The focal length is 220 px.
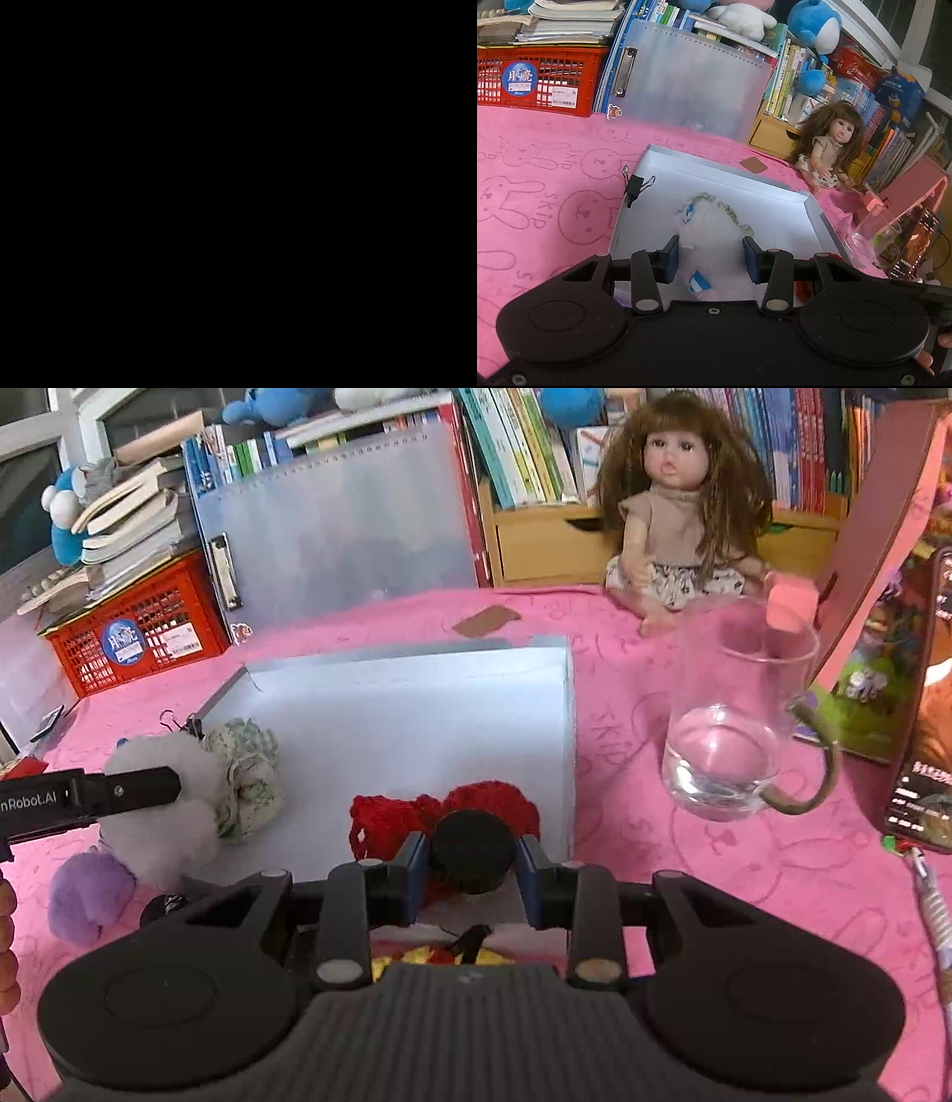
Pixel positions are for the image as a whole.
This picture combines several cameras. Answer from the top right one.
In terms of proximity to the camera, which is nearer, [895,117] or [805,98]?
[805,98]

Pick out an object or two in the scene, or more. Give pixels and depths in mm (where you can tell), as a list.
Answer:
- clear clipboard (690, 80)
- black binder clip (634, 186): 225 mm
- shallow white box (661, 166): 322 mm
- white fluffy plush toy (714, 226): 149 mm
- red crate (536, 80)

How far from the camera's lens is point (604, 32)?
0.925ft

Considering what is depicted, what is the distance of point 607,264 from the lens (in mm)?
80

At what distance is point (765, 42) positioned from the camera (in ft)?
1.56

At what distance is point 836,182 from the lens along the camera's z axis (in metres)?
0.56

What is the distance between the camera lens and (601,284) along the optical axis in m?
0.07

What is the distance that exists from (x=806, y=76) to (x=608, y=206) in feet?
1.75

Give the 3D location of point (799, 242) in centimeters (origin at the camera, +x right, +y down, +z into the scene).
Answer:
(12.8, 8.2, 30.5)

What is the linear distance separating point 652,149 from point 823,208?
36.5cm

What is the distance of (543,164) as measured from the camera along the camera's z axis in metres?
0.23

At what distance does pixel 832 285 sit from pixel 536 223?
0.25 meters

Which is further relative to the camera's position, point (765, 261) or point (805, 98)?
point (805, 98)

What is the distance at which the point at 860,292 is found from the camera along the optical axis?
0.06m

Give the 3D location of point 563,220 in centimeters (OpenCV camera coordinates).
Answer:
(-15.6, 3.5, 19.0)

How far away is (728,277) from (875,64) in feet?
2.68

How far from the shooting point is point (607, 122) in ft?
1.27
